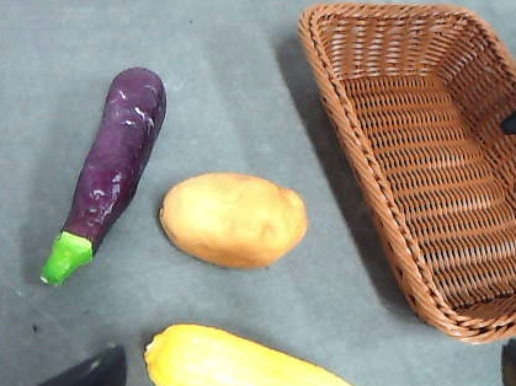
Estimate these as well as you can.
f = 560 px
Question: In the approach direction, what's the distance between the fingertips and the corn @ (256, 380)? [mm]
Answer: Roughly 149 millimeters.

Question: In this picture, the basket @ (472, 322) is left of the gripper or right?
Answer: Right.

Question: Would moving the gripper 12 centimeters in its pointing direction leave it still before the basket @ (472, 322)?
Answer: Yes.

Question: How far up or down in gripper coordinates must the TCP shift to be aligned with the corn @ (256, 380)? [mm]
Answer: Down: 105 millimeters.

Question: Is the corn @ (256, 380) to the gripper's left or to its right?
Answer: Left.

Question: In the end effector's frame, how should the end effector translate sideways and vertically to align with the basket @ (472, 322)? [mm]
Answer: Right: 96 millimeters and down: 92 millimeters.

